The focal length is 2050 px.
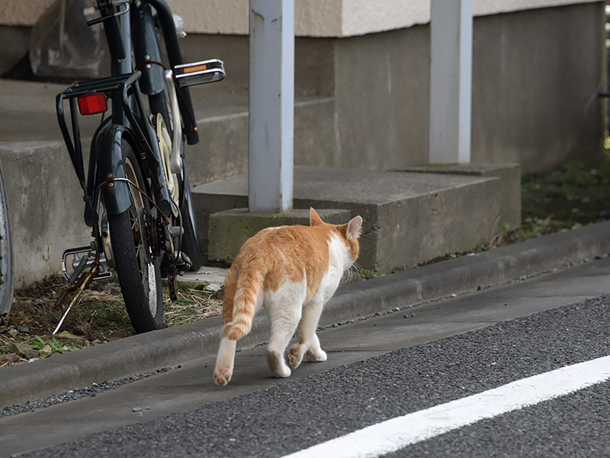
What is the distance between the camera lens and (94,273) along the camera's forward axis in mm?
9241

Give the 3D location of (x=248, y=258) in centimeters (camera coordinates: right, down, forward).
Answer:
(-22, 12, 805)

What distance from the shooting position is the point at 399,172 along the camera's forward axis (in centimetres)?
1483

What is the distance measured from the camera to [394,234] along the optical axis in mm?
12520

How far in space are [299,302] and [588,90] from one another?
15116 mm

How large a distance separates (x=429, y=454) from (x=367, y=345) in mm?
2896

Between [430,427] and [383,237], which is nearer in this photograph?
[430,427]

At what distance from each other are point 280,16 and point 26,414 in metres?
4.46

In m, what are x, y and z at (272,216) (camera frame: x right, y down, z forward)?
(-0.19, -0.07, 11.93)

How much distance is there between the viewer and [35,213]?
1144 centimetres

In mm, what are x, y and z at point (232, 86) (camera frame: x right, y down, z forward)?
(-608, -1187, 17145)

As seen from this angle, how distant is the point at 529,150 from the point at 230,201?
8.90 metres

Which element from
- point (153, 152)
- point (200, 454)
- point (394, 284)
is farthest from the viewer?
point (394, 284)

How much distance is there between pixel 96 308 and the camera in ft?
34.1

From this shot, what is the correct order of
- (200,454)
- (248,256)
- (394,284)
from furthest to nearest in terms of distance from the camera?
(394,284)
(248,256)
(200,454)

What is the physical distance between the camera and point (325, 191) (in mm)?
13148

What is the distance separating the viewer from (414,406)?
7.72 metres

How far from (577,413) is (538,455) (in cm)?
84

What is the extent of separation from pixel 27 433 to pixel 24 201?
13.5ft

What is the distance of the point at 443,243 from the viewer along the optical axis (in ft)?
44.4

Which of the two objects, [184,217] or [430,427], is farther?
[184,217]

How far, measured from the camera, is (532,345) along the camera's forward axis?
9.47m

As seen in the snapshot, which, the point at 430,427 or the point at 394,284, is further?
the point at 394,284
